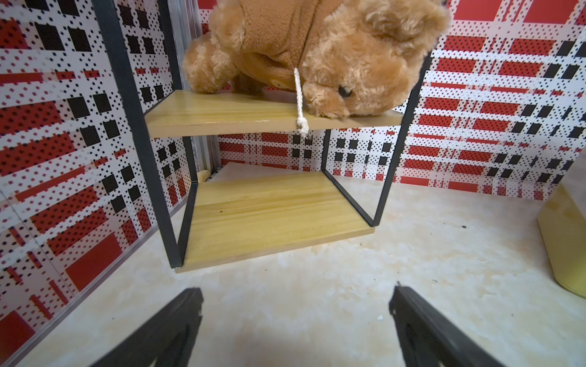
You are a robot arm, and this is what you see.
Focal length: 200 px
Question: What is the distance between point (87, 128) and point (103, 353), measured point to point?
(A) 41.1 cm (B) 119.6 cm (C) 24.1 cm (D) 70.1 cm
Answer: (C) 24.1 cm

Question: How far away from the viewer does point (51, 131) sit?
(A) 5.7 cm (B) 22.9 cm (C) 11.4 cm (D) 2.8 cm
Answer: (B) 22.9 cm

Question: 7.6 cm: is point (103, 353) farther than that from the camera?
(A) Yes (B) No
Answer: (A) Yes

